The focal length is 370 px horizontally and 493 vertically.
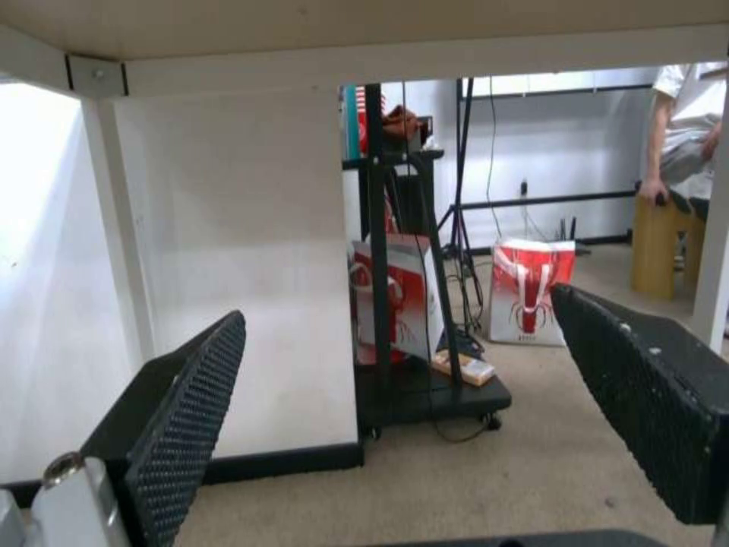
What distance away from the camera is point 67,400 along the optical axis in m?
0.856

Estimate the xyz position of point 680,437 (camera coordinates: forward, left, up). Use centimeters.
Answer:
(6.8, -5.8, -2.2)

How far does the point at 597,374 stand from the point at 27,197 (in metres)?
1.038

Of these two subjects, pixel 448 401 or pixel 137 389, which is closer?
pixel 137 389

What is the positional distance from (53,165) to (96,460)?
0.944m

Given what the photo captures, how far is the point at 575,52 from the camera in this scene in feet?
2.259

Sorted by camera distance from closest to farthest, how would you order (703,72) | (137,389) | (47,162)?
(137,389) → (47,162) → (703,72)

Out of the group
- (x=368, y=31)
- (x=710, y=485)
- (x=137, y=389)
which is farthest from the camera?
(x=368, y=31)

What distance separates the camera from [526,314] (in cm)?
142.6

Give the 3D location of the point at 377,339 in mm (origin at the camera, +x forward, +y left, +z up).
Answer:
(1006, -28, -121)

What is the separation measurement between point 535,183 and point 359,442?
2.612 metres

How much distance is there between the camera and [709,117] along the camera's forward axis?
165.7cm

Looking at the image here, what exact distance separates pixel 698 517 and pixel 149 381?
0.116 meters

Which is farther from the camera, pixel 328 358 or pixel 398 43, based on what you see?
pixel 328 358

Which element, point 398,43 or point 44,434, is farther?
point 44,434

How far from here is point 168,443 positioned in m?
0.077

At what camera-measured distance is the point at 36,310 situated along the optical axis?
2.661 ft

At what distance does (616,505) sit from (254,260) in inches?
33.73

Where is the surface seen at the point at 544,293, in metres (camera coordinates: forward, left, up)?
(1.389, -0.666, -0.038)

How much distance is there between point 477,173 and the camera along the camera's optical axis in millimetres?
2926

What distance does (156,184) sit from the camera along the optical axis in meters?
0.775

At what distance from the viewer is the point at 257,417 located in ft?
2.913

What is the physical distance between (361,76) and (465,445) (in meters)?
0.717
